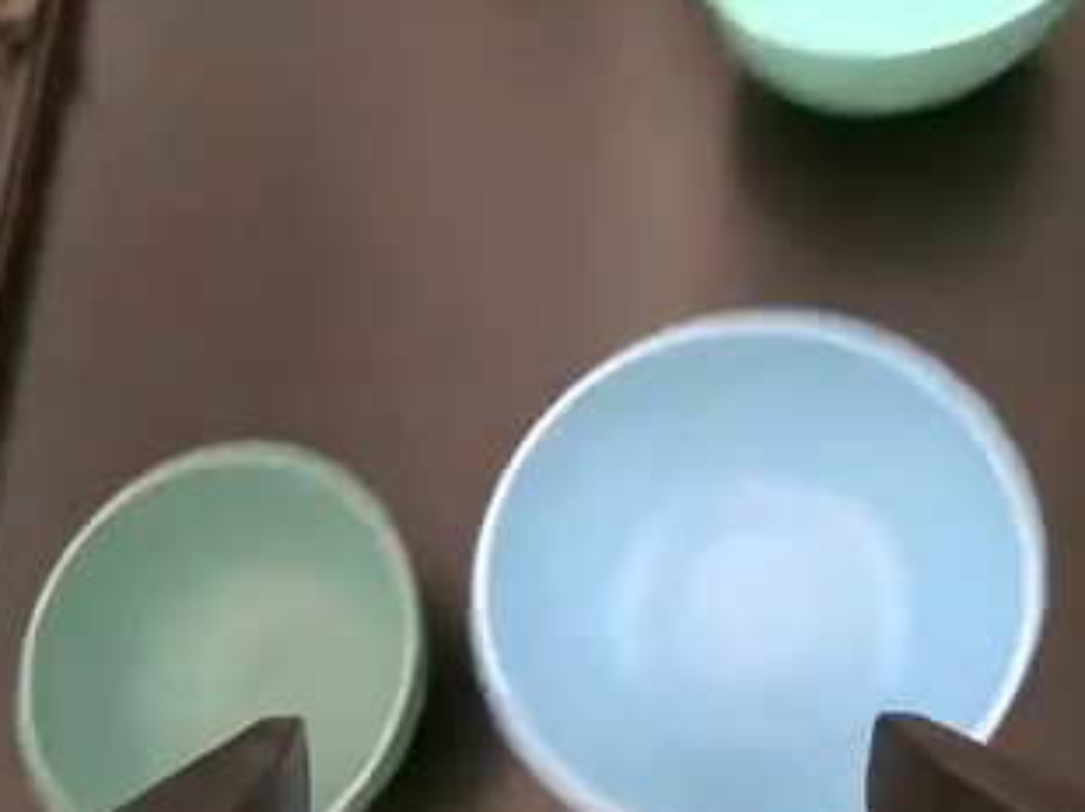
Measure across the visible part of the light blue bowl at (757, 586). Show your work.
Actual size ≈ 15.4 cm
Opposite edges: (544, 782), (965, 386)
Size in the image = √((965 - 544)² + (782 - 386)²) = 578 px
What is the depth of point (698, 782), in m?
0.33
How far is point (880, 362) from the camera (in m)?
0.31
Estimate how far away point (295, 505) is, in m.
0.41
